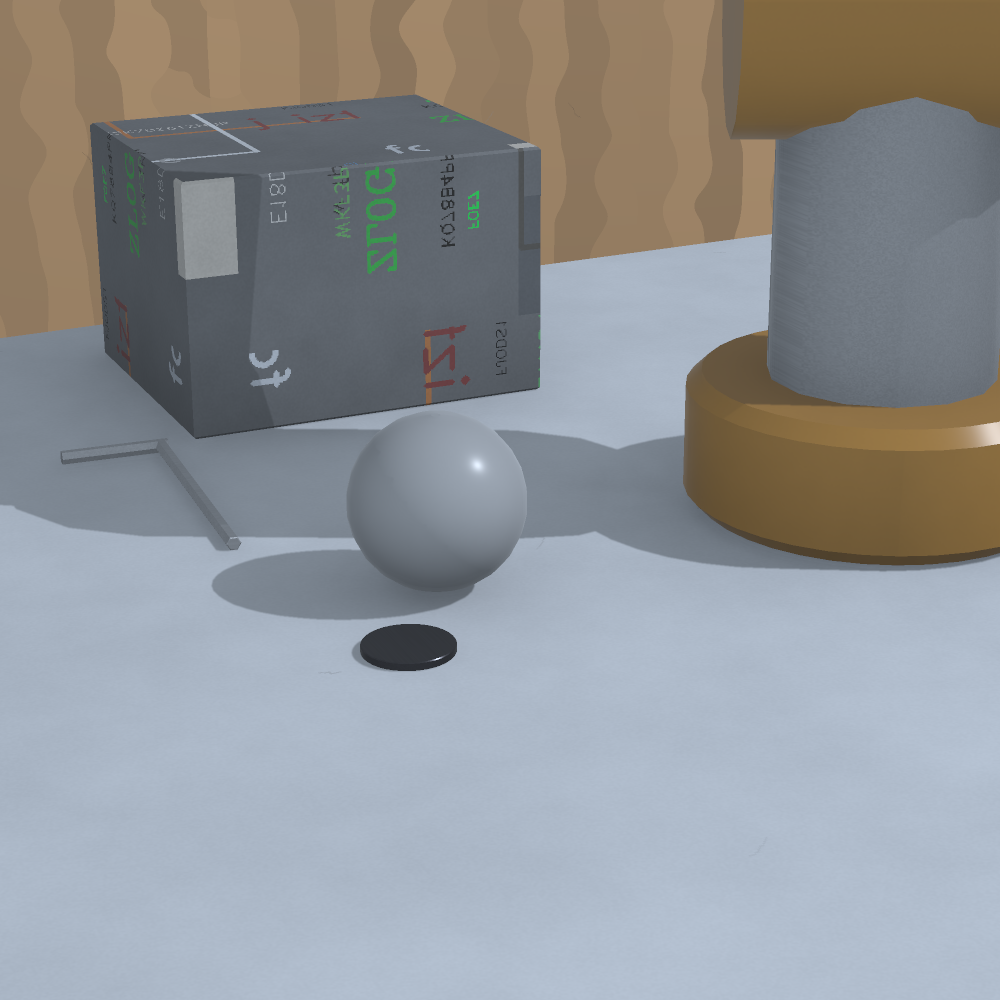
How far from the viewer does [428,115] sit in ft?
2.32

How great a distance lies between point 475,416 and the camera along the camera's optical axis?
66.5cm

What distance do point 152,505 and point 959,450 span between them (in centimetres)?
20.8

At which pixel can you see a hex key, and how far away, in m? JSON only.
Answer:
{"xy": [173, 465], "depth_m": 0.617}

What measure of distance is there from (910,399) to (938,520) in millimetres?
32

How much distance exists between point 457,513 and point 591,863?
0.390 ft

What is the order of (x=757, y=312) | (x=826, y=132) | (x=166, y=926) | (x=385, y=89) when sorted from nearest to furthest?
(x=166, y=926) → (x=826, y=132) → (x=757, y=312) → (x=385, y=89)

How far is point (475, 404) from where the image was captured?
0.68m

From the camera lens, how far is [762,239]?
86.0cm

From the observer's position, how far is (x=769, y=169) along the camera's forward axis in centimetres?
126.6

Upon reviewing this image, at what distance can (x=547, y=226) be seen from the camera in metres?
1.21

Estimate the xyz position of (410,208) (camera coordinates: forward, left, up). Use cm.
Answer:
(65.1, 2.6, 8.3)

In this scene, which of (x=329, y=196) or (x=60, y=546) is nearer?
(x=60, y=546)

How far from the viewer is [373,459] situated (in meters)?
0.53

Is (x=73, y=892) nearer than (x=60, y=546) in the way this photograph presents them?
Yes

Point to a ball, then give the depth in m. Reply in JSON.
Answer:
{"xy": [436, 501], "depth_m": 0.517}

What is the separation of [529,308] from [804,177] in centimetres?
14.2

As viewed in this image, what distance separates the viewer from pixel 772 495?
55.8cm

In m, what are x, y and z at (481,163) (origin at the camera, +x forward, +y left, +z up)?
(0.656, 0.005, 0.097)
